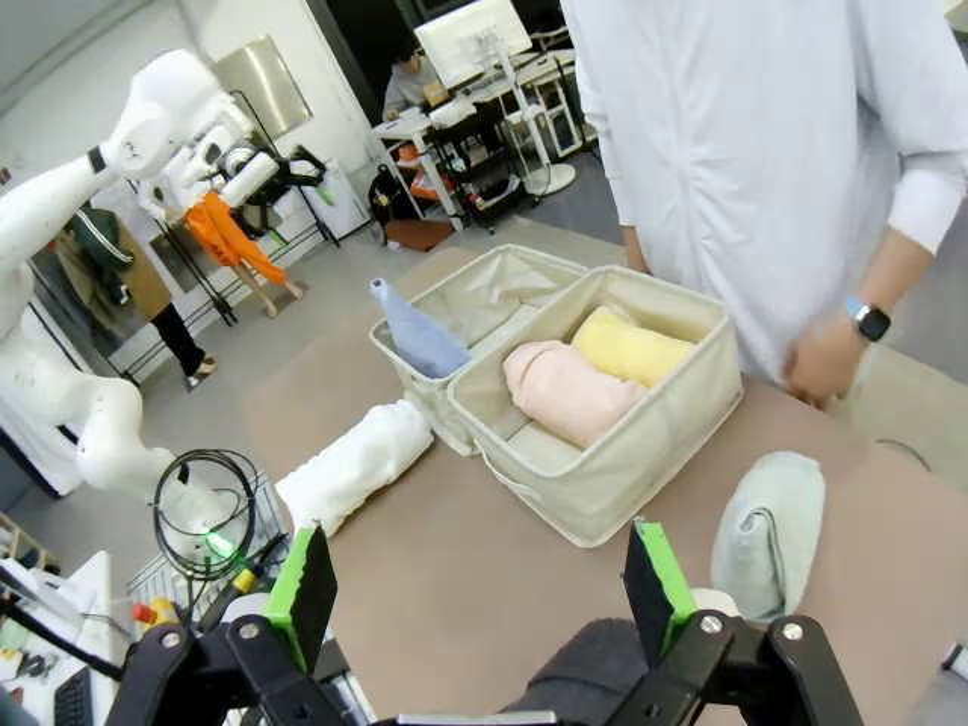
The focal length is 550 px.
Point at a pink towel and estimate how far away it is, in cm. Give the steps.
Position in the image: (555, 386)
Edge pixels: (548, 426), (585, 359)
Size in the image = √((585 − 548)² + (426 − 359)²) = 77 px
True size ≈ 9.2 cm
Distance from the camera = focal length × true size ÷ size in the image = 550 × 9.2 ÷ 77 = 65.7 cm
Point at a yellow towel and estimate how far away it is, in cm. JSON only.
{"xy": [626, 351], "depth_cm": 63.9}
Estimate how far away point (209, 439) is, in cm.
288.8
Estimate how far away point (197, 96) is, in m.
0.573
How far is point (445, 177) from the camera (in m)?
3.249
